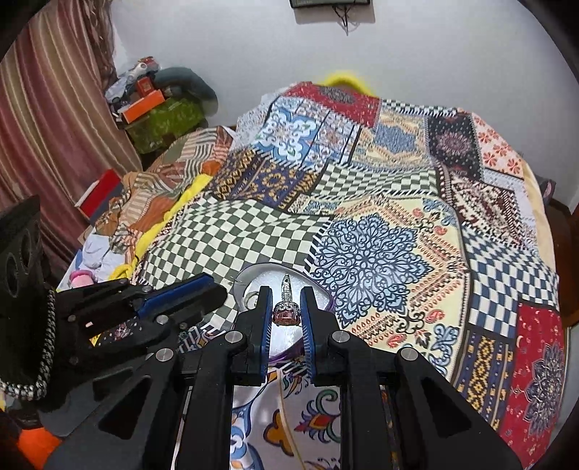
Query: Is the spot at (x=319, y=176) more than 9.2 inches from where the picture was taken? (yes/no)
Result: Yes.
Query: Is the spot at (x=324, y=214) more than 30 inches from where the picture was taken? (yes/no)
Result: No.
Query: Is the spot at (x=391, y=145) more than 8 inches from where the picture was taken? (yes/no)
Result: Yes.
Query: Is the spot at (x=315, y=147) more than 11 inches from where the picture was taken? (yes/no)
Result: Yes.
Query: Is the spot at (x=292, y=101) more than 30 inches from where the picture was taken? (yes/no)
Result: No.
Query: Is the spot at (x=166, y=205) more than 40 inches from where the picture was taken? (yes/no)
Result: No.
